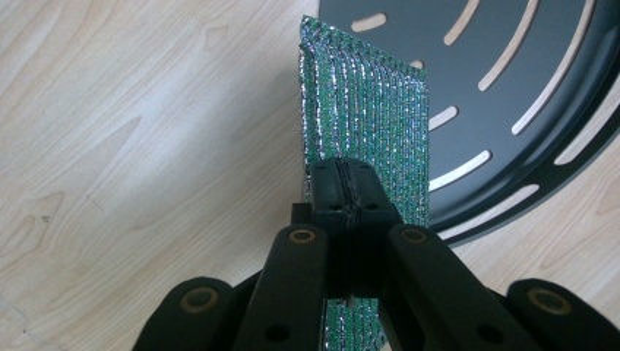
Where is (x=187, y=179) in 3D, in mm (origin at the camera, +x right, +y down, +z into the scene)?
(-83, 2, 215)

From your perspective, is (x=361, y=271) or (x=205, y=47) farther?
(x=205, y=47)

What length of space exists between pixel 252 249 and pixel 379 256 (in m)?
0.154

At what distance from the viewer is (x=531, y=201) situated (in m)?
0.196

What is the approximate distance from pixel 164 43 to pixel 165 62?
12 millimetres

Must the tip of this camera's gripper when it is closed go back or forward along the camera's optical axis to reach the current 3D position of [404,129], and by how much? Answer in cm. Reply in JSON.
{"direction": "forward", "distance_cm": 5.6}

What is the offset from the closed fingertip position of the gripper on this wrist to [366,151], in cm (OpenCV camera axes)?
(1.7, -1.9, 3.5)

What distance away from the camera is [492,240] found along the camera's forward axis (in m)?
0.232

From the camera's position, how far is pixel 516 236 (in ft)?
0.762

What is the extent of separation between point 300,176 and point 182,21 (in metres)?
0.129

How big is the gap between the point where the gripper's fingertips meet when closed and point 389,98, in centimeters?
7.5

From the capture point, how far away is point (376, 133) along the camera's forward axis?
154 mm

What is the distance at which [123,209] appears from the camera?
214 millimetres

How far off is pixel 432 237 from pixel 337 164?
52 millimetres

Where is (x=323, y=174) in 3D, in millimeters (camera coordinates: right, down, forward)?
(4, 0, 104)

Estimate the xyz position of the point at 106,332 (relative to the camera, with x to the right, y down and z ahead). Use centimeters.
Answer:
(-14.3, 11.0, 22.0)

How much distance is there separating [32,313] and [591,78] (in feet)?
1.389

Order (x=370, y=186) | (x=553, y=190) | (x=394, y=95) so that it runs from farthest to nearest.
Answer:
(x=553, y=190)
(x=394, y=95)
(x=370, y=186)

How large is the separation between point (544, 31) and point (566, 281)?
184 mm

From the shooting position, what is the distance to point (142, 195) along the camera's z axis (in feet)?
0.703

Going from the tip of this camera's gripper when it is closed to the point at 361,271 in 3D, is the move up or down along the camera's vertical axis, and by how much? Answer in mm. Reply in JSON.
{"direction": "down", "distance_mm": 18}

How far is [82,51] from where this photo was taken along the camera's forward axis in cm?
20.6

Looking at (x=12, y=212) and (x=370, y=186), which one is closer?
(x=370, y=186)

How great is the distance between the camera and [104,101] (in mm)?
208

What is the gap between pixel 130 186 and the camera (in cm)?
21.3

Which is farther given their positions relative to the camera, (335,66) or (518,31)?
(518,31)

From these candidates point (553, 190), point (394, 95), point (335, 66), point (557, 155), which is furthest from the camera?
point (557, 155)
